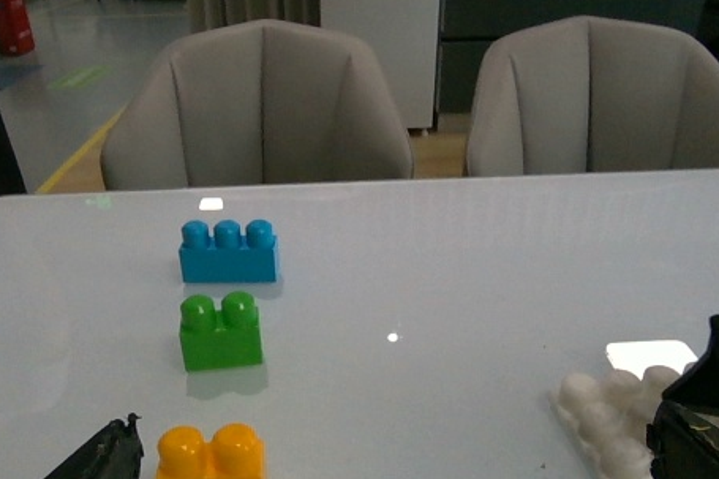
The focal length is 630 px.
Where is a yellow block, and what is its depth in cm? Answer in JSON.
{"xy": [210, 473], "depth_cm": 36.8}
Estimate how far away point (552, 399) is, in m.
0.476
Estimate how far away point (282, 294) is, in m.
0.618
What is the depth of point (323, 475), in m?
0.418
